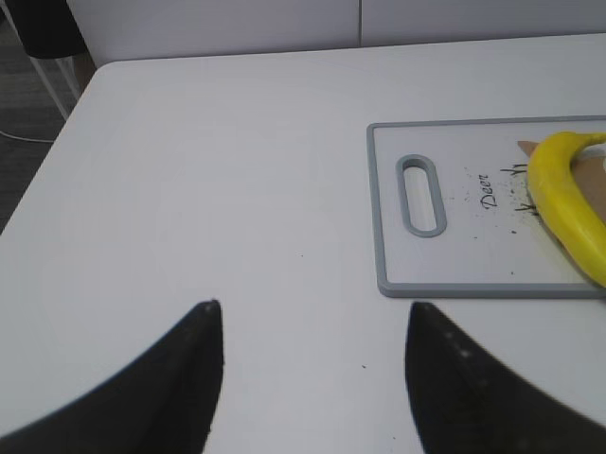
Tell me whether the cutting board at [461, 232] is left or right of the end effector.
Right.
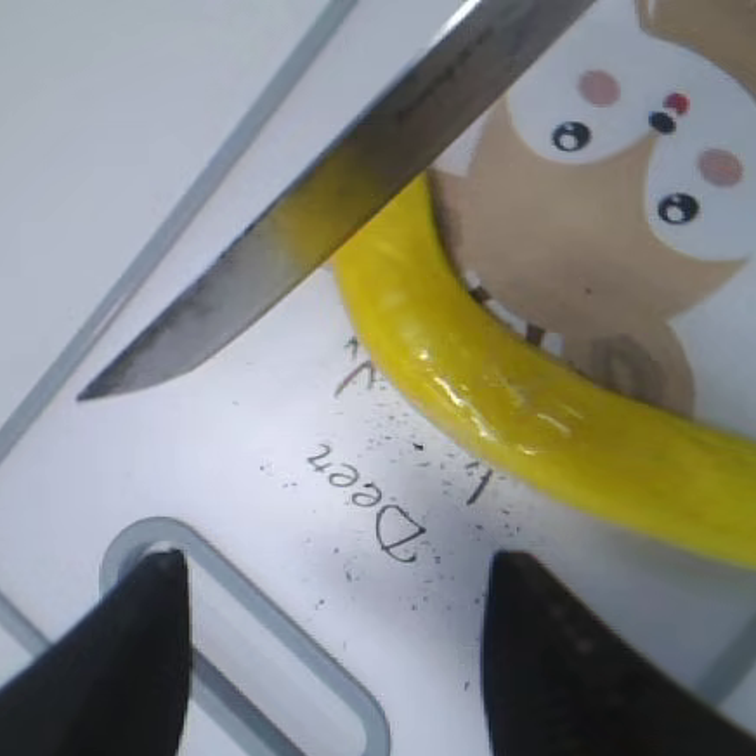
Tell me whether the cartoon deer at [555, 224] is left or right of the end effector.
Right.
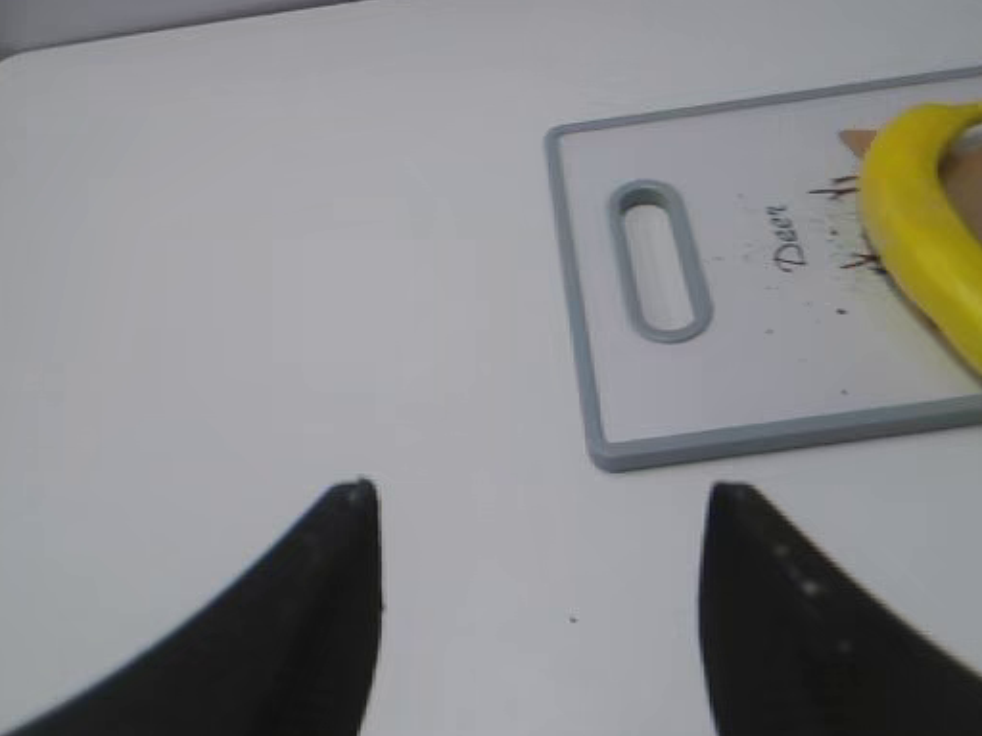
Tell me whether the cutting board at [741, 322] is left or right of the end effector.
Right.
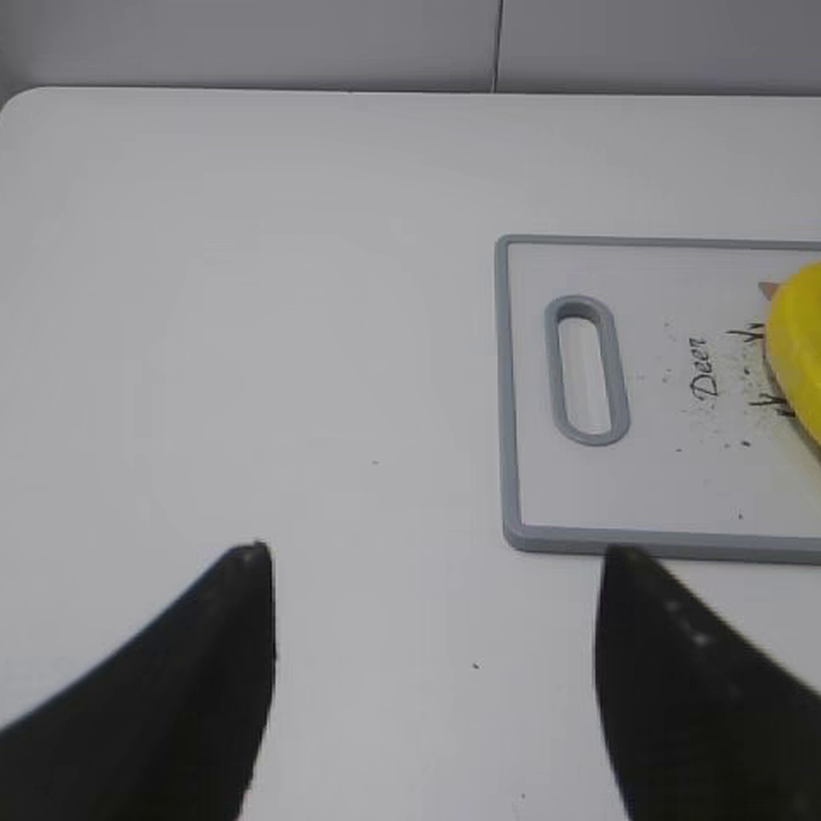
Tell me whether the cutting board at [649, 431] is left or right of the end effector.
Right.
